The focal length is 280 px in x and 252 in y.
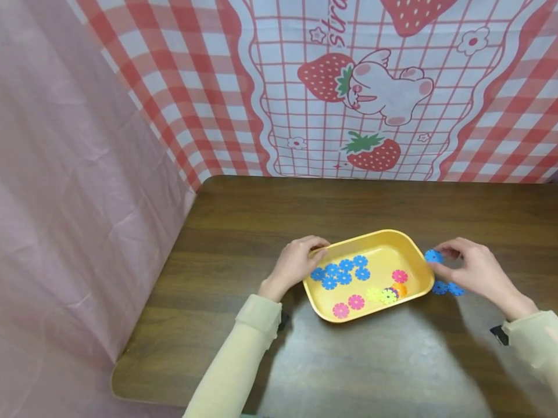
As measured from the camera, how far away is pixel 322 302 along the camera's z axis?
569 millimetres

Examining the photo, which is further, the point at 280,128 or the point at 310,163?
the point at 310,163

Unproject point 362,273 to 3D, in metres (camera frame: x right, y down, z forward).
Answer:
(0.179, 0.155, 0.592)

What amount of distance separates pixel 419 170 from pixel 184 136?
23.62 inches

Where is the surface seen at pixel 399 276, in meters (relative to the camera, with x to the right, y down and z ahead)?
(0.257, 0.160, 0.578)

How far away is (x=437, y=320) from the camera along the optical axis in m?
0.516

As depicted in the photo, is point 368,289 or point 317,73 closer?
point 317,73

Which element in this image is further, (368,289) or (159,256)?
(159,256)

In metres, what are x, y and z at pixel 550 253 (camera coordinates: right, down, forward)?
(0.596, 0.110, 0.561)

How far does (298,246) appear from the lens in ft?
1.742

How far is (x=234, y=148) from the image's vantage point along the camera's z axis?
0.747 meters

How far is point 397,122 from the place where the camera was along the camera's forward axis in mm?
572

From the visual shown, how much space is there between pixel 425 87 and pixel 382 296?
0.454 m

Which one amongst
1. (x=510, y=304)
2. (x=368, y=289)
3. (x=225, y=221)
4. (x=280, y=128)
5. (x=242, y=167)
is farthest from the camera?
(x=242, y=167)

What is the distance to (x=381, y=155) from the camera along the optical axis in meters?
0.667

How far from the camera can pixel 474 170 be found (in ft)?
2.213

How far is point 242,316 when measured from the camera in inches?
18.43

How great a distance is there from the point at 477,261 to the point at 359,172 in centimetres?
39.7

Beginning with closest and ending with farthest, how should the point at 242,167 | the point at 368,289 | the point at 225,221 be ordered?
the point at 368,289
the point at 225,221
the point at 242,167

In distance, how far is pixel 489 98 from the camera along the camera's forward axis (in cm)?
50.7

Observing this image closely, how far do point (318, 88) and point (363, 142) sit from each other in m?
0.179

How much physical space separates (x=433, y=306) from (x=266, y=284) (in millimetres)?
335

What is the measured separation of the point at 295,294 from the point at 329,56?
1.659 ft
